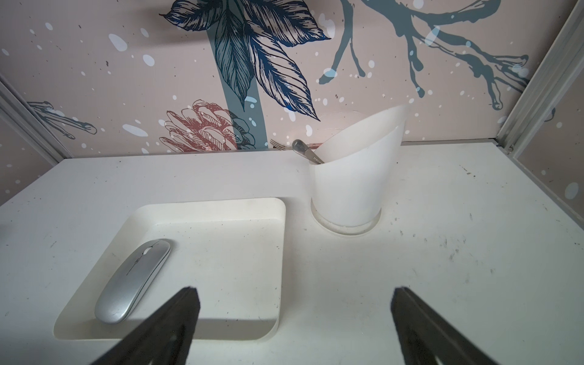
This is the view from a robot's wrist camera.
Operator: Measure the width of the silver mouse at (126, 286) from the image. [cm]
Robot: 5.2cm, roughly.
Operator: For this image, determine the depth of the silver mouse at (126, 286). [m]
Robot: 0.279m from the camera.
